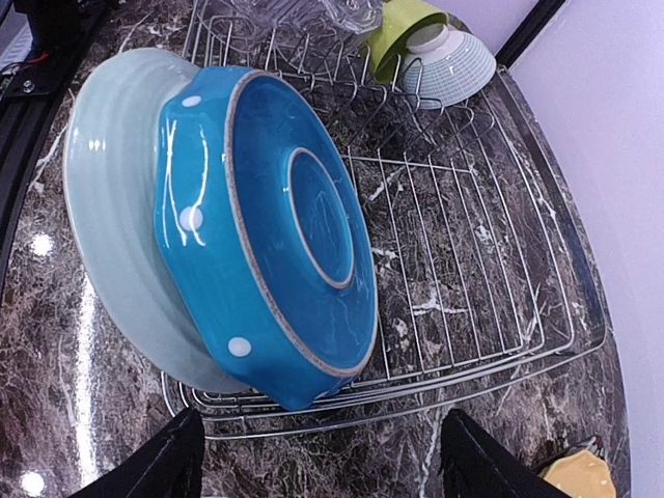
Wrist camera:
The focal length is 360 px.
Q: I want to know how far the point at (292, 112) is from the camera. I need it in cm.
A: I'd say 19.3 cm.
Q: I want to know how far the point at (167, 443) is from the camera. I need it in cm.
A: I'd say 7.1 cm.
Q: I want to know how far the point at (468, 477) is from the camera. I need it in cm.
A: I'd say 7.3 cm.
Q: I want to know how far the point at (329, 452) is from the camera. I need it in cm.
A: I'd say 23.1 cm.
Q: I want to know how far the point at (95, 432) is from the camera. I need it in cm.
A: I'd say 18.7 cm.
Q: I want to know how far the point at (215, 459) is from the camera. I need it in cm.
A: I'd say 20.7 cm.
